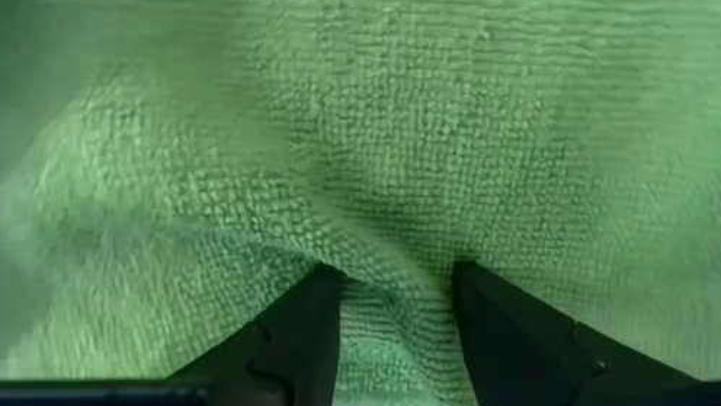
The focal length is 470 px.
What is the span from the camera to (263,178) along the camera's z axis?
9.6 centimetres

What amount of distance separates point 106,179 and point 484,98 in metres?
0.077

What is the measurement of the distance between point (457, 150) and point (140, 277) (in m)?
0.074

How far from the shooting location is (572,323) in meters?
0.074

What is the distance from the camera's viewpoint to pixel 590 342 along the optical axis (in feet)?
0.221

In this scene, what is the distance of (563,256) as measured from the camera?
4.18 inches

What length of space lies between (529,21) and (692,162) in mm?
48

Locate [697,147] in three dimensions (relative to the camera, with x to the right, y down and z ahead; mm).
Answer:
(73, -12, 100)

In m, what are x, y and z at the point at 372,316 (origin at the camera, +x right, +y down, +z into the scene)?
(0.003, 0.025, 0.105)

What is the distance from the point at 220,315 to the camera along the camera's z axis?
0.342ft

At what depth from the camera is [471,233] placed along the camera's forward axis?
0.104 metres

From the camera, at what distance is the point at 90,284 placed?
0.104 metres

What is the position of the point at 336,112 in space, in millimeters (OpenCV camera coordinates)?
(-5, -19, 97)

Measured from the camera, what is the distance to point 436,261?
0.346ft

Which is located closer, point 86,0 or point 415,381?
point 86,0

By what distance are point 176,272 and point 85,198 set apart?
0.078 ft

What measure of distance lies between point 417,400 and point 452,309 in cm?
2.7

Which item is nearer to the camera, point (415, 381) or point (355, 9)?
point (355, 9)

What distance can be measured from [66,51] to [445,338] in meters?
0.099

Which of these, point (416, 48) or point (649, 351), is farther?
point (649, 351)

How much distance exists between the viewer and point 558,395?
0.062 meters
